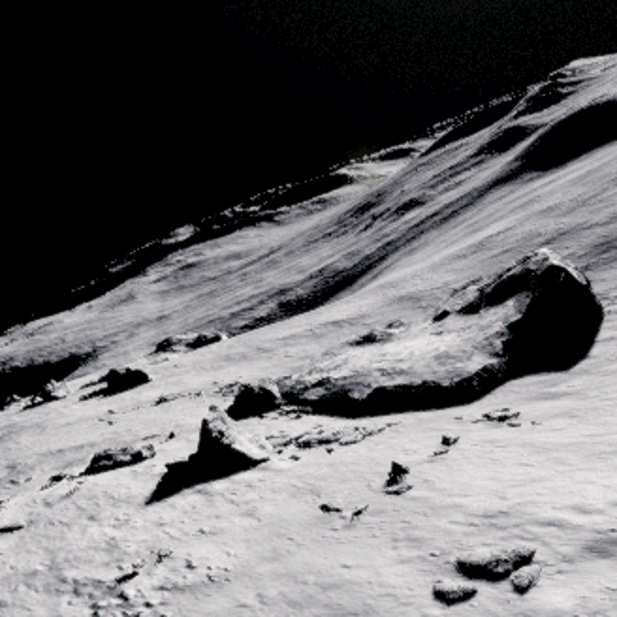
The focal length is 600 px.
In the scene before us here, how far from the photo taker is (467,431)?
28.0 m

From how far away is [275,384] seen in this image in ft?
148

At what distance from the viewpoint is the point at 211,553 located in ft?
67.1

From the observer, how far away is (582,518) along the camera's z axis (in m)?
17.3

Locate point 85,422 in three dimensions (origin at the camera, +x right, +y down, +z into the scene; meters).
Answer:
(-19.56, 10.06, 55.26)

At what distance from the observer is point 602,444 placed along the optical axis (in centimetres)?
2223

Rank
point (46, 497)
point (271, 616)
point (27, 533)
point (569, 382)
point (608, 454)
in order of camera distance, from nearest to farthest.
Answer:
point (271, 616) < point (608, 454) < point (27, 533) < point (46, 497) < point (569, 382)

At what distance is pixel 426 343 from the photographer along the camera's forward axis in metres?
44.8

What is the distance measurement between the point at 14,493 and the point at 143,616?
22133 millimetres

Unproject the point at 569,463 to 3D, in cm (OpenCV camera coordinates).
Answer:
(934, 553, 2114)

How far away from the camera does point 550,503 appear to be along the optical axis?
1859cm

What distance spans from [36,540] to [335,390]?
68.6 ft

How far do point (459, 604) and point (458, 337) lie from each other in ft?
99.0

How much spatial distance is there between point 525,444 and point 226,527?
39.9ft

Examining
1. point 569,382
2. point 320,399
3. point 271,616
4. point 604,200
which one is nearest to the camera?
point 271,616

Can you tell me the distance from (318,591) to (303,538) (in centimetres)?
319

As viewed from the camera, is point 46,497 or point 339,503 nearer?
point 339,503

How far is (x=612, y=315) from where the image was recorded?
43.3 metres

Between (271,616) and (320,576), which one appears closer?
(271,616)

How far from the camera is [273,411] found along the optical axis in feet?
141

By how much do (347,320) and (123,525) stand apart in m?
52.3

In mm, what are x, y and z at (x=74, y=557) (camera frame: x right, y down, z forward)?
(-8134, 8742, 22102)
